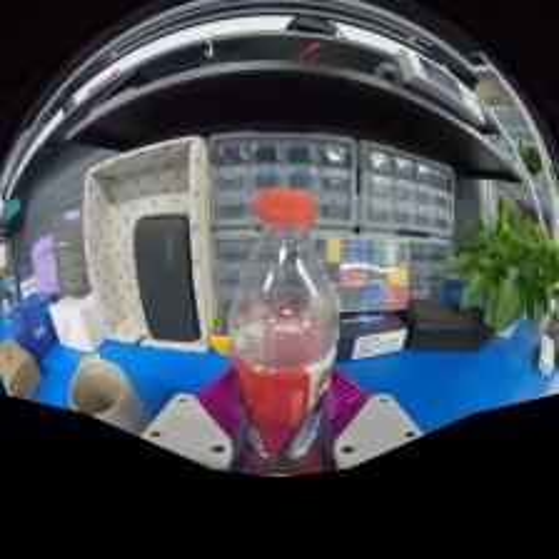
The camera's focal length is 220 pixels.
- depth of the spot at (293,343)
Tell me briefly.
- 3.7 inches.
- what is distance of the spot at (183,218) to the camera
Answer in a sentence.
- The spot at (183,218) sits about 11.3 inches away.
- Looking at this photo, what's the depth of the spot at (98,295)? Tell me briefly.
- 12.1 inches from the camera.
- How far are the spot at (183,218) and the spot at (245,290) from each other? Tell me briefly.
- approx 9.6 inches
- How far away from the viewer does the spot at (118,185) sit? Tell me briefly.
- 12.5 inches or so.
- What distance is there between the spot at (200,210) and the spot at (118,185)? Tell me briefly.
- About 9.1 inches apart.
